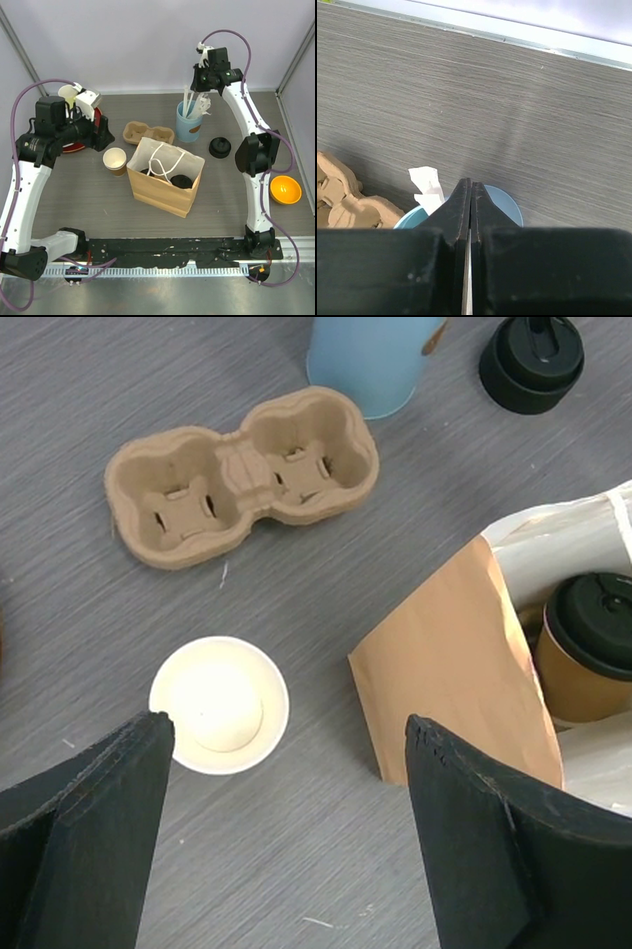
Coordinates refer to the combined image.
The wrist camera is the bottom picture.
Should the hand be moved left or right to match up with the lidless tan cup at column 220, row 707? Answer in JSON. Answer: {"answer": "left"}
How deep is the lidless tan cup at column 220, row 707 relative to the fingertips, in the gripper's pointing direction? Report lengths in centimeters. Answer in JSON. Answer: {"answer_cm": 13.5}
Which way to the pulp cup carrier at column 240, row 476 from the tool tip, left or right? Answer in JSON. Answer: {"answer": "left"}
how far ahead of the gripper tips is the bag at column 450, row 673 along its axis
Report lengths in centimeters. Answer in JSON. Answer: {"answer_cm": 8.1}
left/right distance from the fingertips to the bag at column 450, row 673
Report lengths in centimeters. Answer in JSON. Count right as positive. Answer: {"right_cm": 7.7}
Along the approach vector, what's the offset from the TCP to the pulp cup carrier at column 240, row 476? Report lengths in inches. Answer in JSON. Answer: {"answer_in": 11.8}
